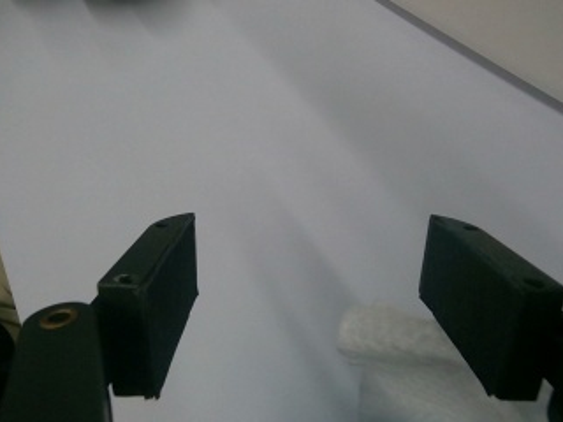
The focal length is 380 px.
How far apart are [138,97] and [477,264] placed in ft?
0.844

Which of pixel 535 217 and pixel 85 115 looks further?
pixel 85 115

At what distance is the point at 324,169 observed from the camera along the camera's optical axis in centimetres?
21.8

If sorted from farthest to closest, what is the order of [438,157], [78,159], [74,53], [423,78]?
[74,53] → [78,159] → [423,78] → [438,157]

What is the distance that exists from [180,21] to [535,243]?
28.1 cm

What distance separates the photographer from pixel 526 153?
0.198 metres

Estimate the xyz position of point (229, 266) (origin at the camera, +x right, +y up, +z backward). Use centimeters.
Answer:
(-2.8, -3.0, -20.6)

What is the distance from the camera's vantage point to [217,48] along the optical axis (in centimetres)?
27.6

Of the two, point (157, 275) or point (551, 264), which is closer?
point (157, 275)

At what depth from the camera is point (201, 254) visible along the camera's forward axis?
8.36 inches

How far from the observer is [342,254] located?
7.74 inches

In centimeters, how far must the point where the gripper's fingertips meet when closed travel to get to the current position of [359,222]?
9.6

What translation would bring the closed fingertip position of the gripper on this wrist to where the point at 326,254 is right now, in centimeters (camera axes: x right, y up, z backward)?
(1.7, -1.6, -8.6)

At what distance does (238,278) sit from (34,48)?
0.938 ft

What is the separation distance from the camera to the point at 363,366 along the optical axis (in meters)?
0.174

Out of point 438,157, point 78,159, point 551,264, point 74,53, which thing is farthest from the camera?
point 74,53

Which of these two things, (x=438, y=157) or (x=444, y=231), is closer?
(x=444, y=231)

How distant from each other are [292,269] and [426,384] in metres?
0.079

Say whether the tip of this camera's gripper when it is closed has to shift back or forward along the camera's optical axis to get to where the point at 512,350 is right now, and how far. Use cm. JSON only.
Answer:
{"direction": "back", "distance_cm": 4.2}

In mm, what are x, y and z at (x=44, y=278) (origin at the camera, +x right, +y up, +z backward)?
(-143, -41, -226)

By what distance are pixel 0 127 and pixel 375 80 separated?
0.281 metres

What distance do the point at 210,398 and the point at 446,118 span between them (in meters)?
0.192

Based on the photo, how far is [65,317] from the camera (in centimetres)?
6.6

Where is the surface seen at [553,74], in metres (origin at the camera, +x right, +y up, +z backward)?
(0.138, 0.069, -0.196)

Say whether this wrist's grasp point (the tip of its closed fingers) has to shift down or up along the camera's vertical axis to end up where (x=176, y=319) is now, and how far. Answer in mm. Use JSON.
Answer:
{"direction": "down", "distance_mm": 18}

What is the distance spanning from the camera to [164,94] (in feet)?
0.879

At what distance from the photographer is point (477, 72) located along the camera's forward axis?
0.730 ft
